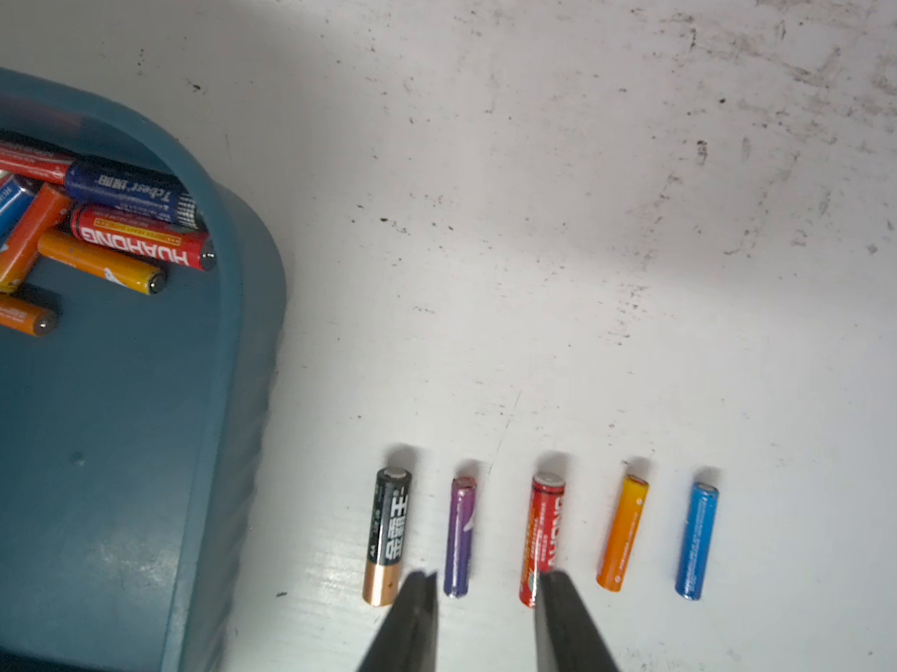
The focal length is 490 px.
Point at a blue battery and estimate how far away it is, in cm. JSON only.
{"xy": [702, 494], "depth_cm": 19.4}
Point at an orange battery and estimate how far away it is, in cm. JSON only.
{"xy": [109, 265], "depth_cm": 17.8}
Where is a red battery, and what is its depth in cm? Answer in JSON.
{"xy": [548, 485], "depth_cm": 18.7}
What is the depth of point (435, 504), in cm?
19.8
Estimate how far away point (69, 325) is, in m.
0.188
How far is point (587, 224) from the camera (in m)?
0.193
